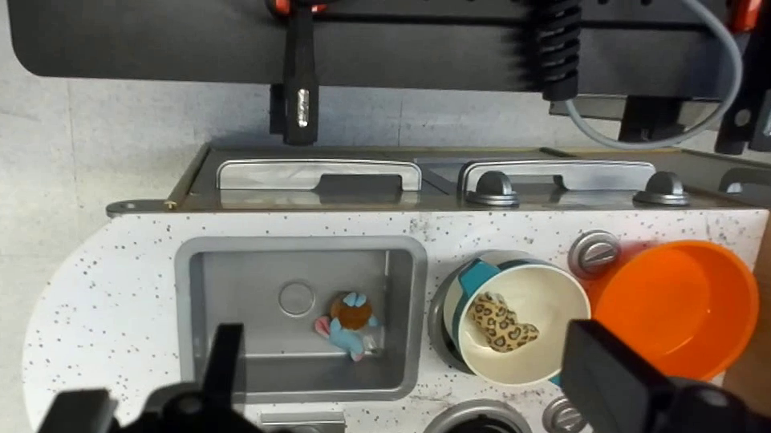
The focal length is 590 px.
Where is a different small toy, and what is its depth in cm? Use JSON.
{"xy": [350, 327], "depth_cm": 66.2}
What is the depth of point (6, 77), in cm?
109.6
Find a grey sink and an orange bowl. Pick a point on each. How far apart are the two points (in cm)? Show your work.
Grey sink: pixel (299, 243), depth ≈ 59.2 cm
Orange bowl: pixel (685, 306), depth ≈ 58.0 cm
Difference in the image plane ≈ 38.5 cm
Depth difference = 59.2 - 58.0 = 1.2 cm
Straight-line distance = sqrt(difference in the image plane^2 + depth difference^2) = sqrt(38.5^2 + 1.2^2) = 38.5 cm
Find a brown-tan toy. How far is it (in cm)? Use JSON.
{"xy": [501, 323], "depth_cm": 57.1}
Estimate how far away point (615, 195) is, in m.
0.67
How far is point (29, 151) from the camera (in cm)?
114.5
